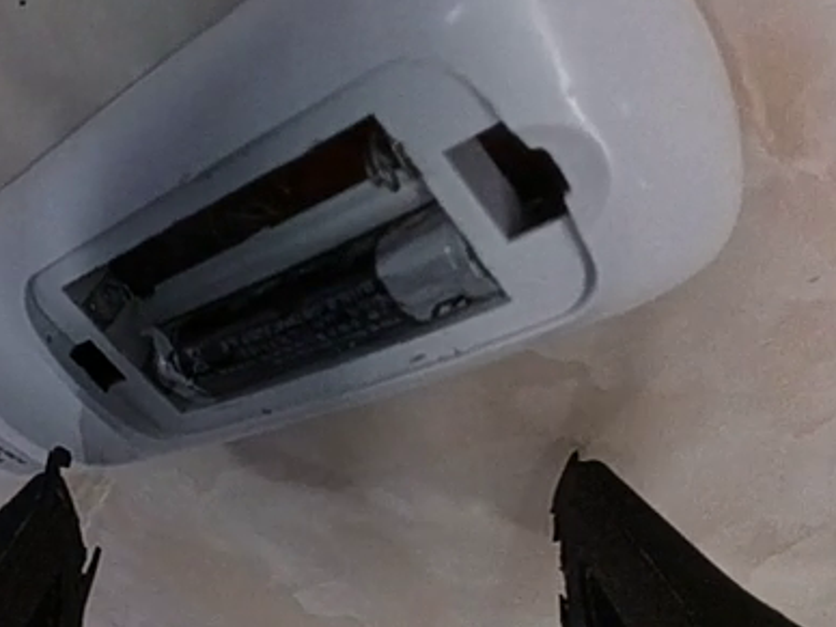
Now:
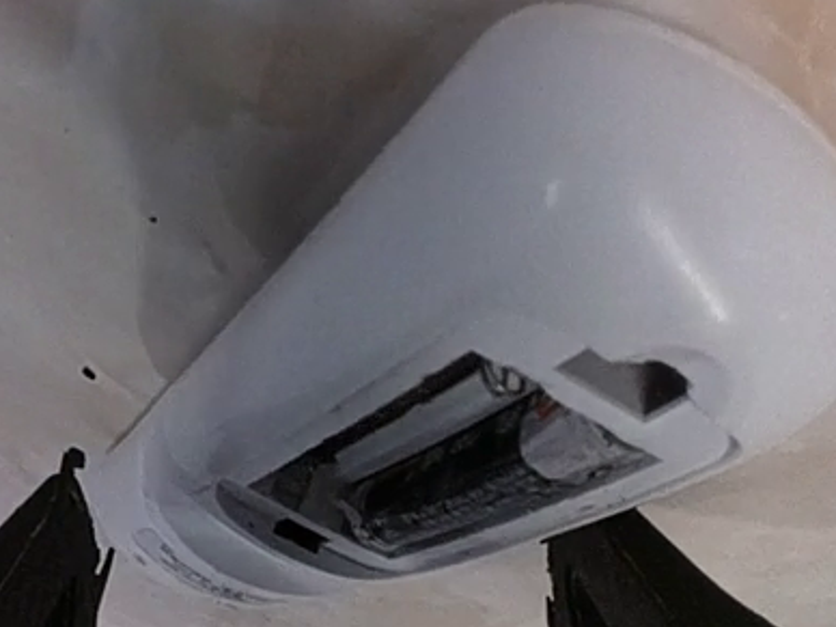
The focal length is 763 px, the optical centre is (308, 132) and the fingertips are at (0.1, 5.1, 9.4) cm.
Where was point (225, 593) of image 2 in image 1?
out of view
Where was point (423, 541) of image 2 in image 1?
[230, 387]
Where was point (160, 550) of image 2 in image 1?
out of view
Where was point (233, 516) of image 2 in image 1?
[35, 324]
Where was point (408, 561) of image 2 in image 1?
[203, 416]
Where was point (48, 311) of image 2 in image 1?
out of view
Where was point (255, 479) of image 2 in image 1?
[76, 276]
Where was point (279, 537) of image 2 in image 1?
[73, 362]
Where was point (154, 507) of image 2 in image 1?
out of view
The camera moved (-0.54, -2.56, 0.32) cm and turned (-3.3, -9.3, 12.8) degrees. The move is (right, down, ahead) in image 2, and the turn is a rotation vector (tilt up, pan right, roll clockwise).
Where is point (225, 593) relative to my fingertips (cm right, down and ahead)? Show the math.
In image 1: out of view, so can't triangulate
Depth by eye ≈ 10.9 cm
Right of the camera ≈ -1.4 cm
Down from the camera ≈ 7.6 cm
Offset = (right, down, depth) - fingertips = (-1.4, 7.6, 10.9) - (0.1, 5.1, 9.4) = (-1.5, 2.5, 1.5) cm
Is that point where the fingertips would close? no
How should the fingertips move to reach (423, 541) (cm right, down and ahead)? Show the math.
In image 1: (230, 387)
Lens distortion: too large to triangulate
Depth by eye ≈ 8.2 cm
Right of the camera ≈ 1.4 cm
Down from the camera ≈ 4.9 cm
Offset = (right, down, depth) - fingertips = (1.4, 4.9, 8.2) - (0.1, 5.1, 9.4) = (1.3, -0.2, -1.2) cm
Is that point where the fingertips would close? yes
